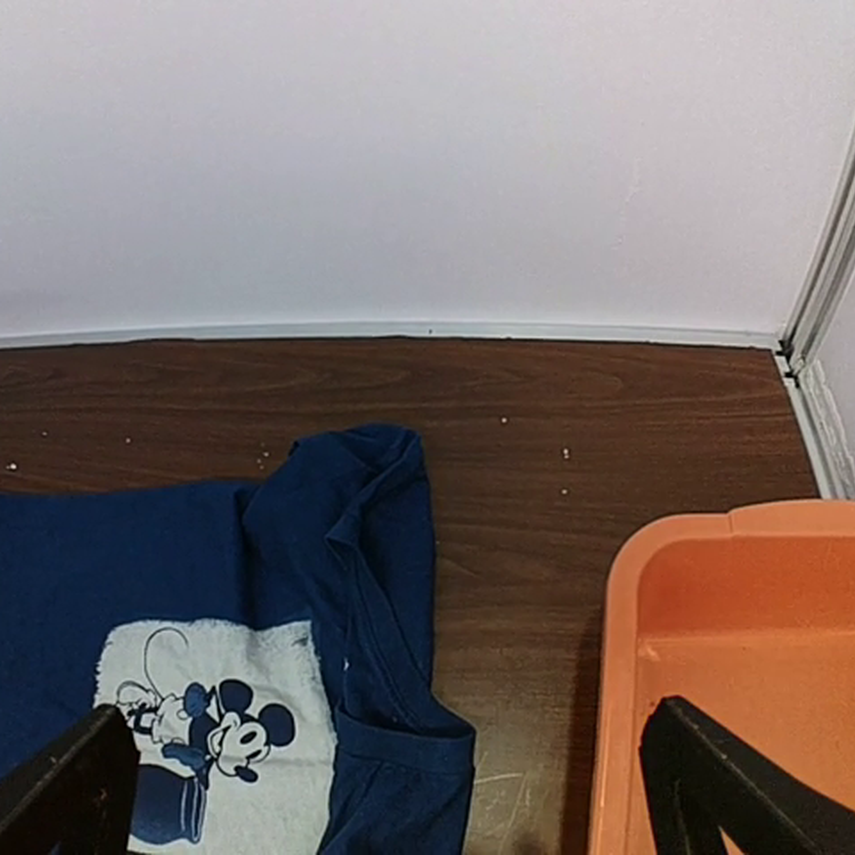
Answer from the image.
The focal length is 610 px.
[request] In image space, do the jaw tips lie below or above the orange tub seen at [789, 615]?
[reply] In the image, the jaw tips are below the orange tub seen at [789, 615].
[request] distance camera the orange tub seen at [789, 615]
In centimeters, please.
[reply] 32.0 cm.
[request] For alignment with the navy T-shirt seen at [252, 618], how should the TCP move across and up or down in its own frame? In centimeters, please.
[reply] It's 9.2 cm left and 19.7 cm down in the gripper's frame.
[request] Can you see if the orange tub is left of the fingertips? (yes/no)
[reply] no
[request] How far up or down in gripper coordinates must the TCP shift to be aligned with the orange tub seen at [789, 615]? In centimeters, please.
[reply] The gripper's vertical error to the orange tub seen at [789, 615], expressed in its own frame, is 15.7 cm down.
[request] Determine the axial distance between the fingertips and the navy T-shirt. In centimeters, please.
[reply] Around 24.7 cm forward.
